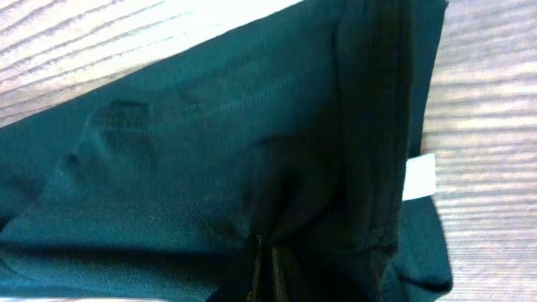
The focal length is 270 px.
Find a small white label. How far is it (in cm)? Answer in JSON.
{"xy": [420, 177], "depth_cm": 15.9}
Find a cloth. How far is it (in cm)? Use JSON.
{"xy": [250, 139], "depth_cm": 16.8}
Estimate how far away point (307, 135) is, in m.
0.161
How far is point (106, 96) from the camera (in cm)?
17.6
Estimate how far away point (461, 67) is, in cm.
13.5
